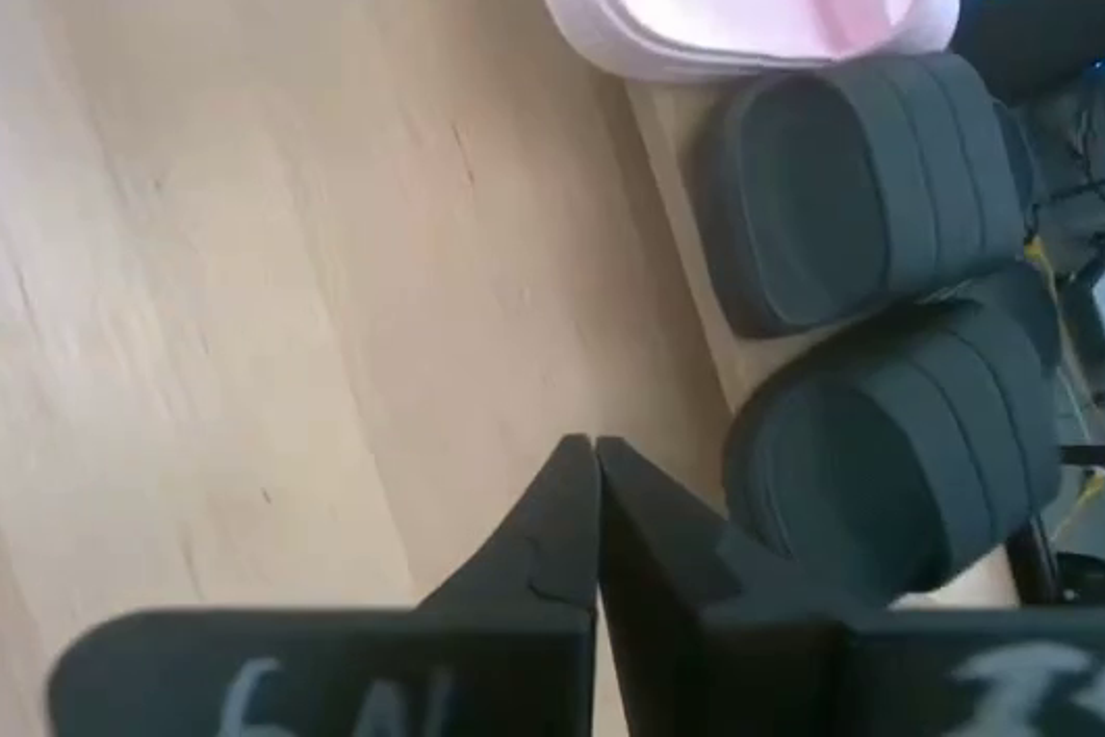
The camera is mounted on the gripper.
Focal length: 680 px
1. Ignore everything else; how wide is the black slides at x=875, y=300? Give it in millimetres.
87 mm.
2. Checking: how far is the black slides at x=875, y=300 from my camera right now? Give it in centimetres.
24.3 cm.
